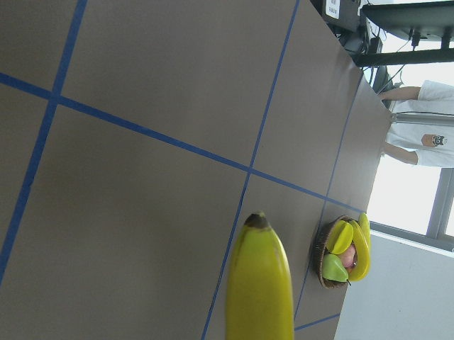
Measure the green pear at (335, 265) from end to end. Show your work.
Actual size ≈ 7.8 cm
Endpoints: (335, 255), (335, 280)
Apparent size = 280 − 255 = 25 px
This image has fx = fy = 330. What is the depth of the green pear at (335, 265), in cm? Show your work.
Distance from the camera = focal length × actual size ÷ apparent size = 330 × 7.8 ÷ 25 = 103.0 cm
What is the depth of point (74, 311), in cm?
43.9
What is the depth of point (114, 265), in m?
0.472
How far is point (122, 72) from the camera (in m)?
0.429
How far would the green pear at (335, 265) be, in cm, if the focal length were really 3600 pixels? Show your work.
Distance from the camera = focal length × actual size ÷ apparent size = 3600 × 7.8 ÷ 25 = 1123.2 cm
